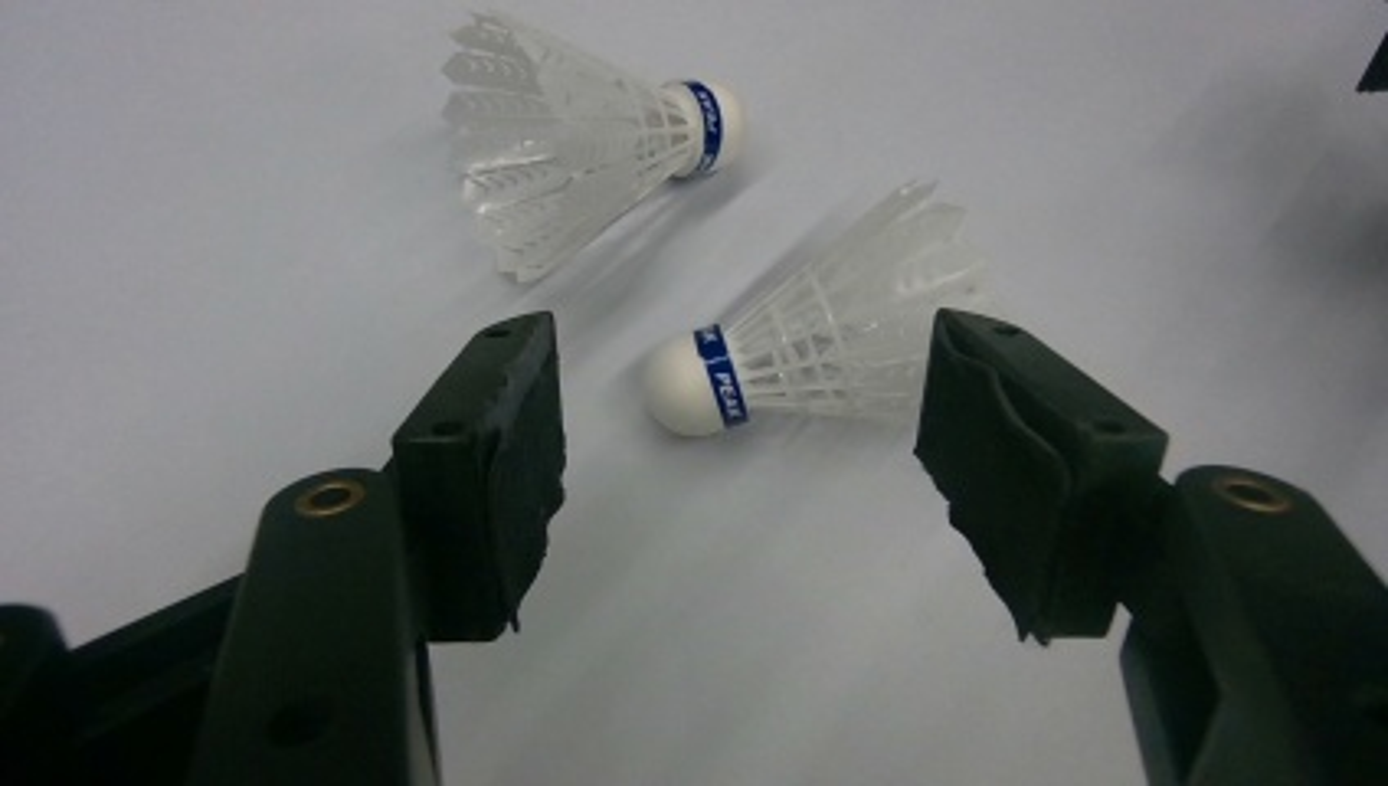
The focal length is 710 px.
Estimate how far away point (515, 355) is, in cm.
9.4
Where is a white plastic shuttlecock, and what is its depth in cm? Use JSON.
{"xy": [823, 352], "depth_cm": 16.4}
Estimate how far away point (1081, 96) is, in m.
0.263
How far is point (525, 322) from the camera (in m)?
0.104
